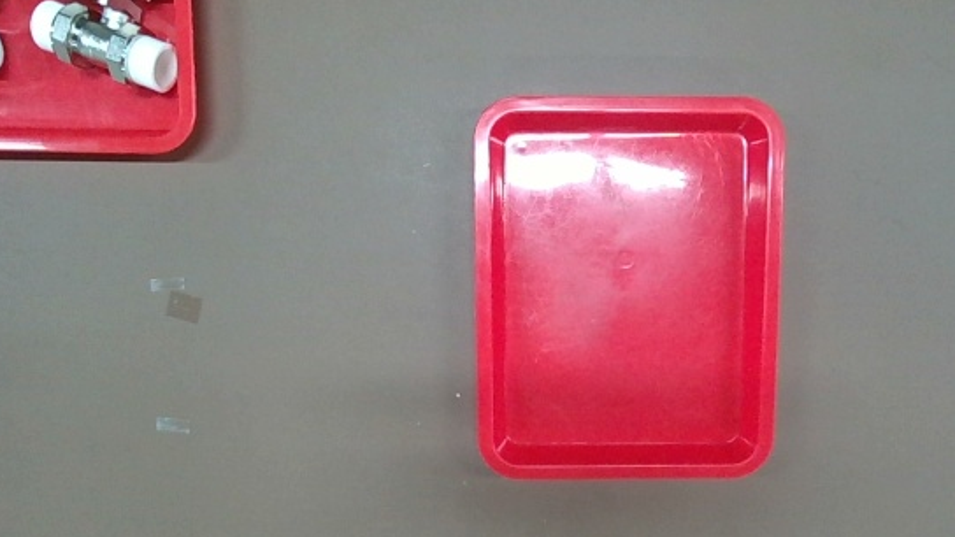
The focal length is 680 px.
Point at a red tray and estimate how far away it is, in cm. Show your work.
Position in the image: (629, 213)
Endpoints: (630, 99), (630, 476)
Size in the image = 476 - 99 = 377 px
Physical size ≈ 32.9 cm
Distance from the camera = focal length × physical size / size in the image = 680 × 32.9 / 377 = 59.3 cm
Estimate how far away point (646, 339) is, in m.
0.624
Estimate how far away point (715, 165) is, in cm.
60.6
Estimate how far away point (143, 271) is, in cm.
61.6
